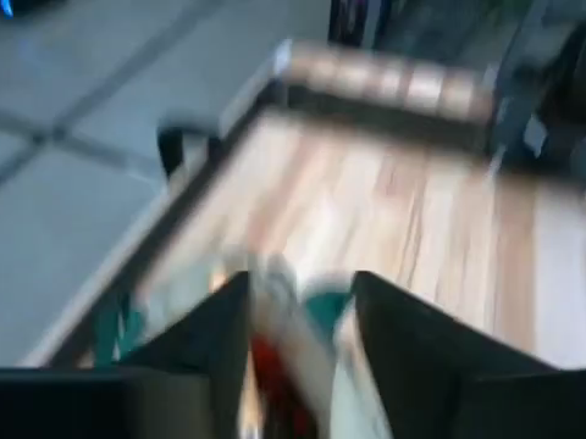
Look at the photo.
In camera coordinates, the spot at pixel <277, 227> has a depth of 414 mm.
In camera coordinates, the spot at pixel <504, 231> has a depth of 440 mm.
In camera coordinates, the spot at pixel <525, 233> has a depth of 438 mm.
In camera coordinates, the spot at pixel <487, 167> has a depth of 497 mm.
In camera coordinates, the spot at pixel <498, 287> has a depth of 394 mm.
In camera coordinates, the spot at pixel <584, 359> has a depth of 355 mm.
